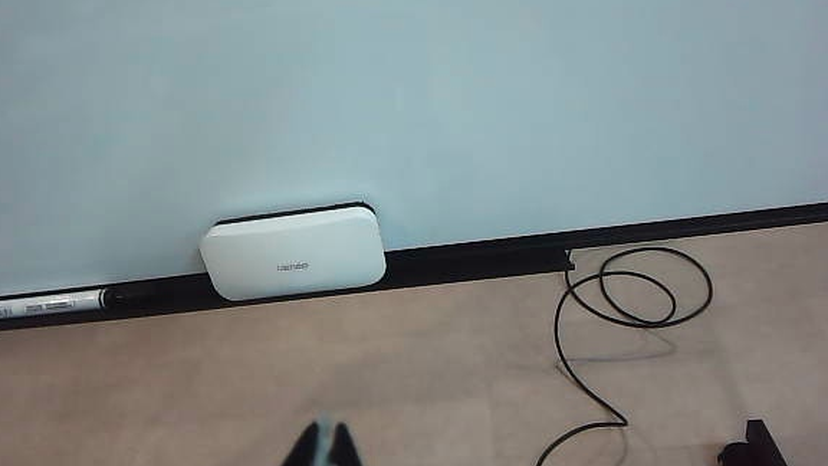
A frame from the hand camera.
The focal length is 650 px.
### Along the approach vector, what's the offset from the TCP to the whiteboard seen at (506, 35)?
33.1 centimeters

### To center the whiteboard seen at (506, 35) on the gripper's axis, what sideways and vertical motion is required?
7.5 centimeters right; 5.5 centimeters down

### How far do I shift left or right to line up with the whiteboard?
7.5 centimeters right

